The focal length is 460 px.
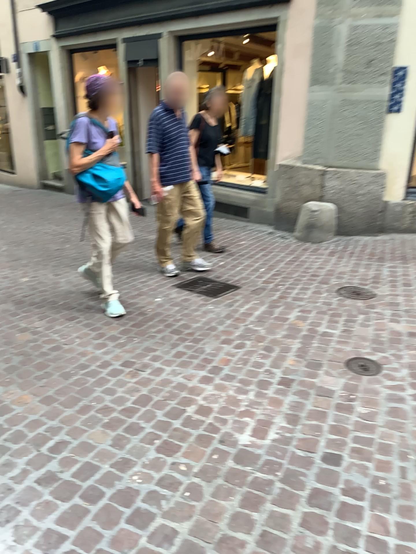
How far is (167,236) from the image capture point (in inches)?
167

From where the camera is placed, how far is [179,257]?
4734mm

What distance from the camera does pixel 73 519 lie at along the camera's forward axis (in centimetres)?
166

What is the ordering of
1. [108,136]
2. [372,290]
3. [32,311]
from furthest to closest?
[372,290]
[32,311]
[108,136]

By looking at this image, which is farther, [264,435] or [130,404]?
[130,404]

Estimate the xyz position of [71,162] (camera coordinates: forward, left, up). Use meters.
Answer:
(3.17, 0.93, 0.75)

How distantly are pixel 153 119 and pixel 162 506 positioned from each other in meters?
3.12

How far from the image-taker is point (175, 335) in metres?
3.11

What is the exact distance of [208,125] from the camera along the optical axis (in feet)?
15.8

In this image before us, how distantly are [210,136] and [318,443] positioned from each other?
356 cm

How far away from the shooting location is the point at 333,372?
8.61 feet

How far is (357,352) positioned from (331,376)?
35 cm

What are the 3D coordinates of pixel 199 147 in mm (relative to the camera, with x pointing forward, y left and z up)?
(4777, 81, 1283)

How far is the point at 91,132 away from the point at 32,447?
2047mm

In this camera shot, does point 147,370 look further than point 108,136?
No

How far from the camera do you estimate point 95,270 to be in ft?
11.2

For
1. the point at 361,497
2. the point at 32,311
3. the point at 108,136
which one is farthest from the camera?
the point at 32,311

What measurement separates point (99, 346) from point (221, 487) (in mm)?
1437

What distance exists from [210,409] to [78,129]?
6.73 feet

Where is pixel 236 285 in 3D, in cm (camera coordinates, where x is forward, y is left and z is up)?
(402, -25, -13)

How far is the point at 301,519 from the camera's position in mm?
1657

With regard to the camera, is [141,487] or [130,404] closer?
[141,487]

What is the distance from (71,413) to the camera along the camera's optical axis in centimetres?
228
